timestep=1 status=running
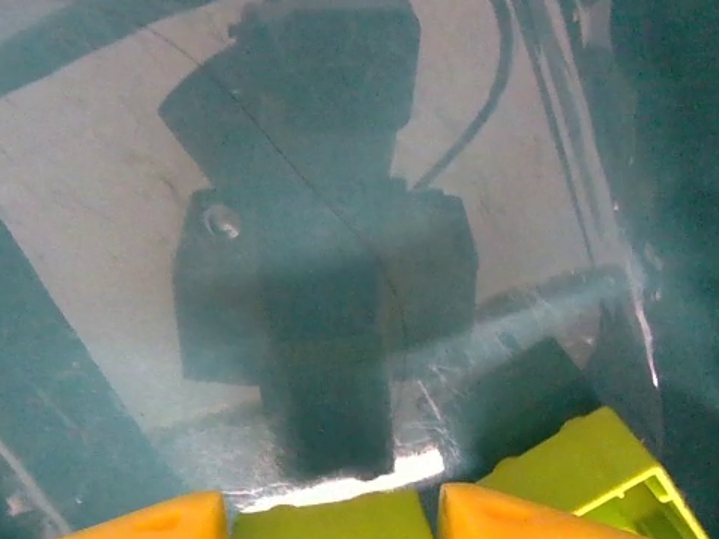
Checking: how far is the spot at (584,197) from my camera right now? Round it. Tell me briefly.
I'd say 0.10m.
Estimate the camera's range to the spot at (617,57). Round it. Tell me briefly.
About 0.09m.
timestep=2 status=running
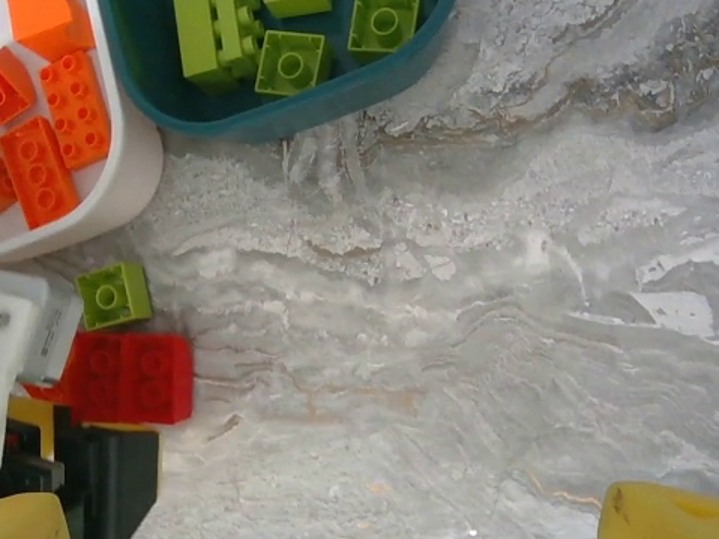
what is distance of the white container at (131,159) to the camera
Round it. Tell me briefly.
Maybe 0.28m.
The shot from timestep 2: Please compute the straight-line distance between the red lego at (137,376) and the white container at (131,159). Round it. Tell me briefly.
0.11m or so.
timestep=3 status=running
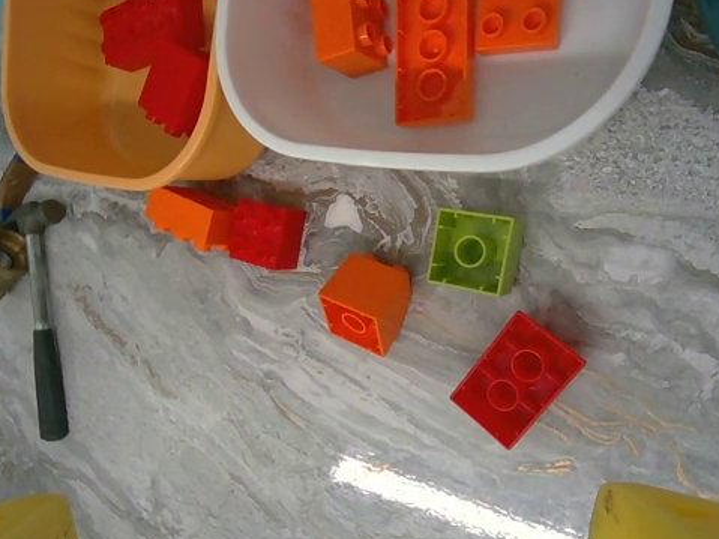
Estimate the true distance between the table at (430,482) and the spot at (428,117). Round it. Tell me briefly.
Approximately 0.17m.
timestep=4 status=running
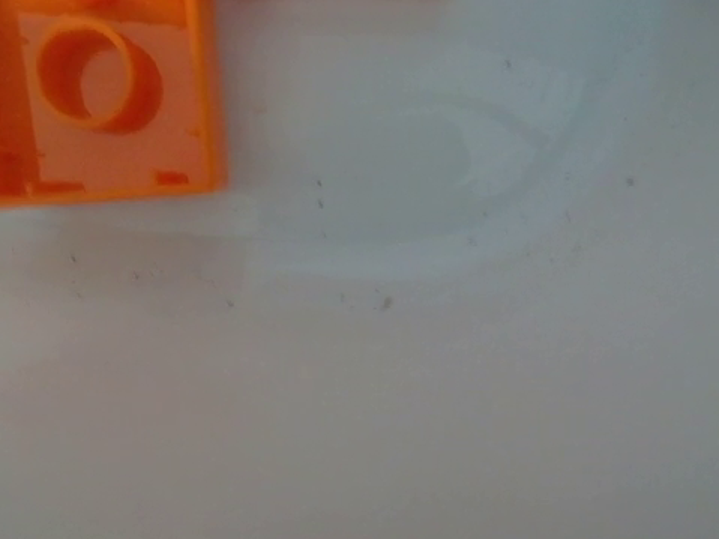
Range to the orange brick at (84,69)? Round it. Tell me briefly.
0.08m or so.
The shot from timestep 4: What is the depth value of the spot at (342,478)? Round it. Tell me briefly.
0.09m or so.
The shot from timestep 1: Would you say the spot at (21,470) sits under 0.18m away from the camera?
yes
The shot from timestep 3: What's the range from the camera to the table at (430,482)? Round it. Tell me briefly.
0.28m or so.
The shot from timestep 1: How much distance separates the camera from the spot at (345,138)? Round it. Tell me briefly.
About 0.10m from the camera.
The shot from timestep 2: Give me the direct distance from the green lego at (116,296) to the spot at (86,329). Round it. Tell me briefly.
Approximately 0.04m.
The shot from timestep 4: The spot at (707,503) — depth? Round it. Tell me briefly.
Estimated at 0.09m.
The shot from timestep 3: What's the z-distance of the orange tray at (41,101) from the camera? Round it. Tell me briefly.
It's about 0.33m away.
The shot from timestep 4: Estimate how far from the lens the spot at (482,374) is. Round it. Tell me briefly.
Approximately 0.09m.
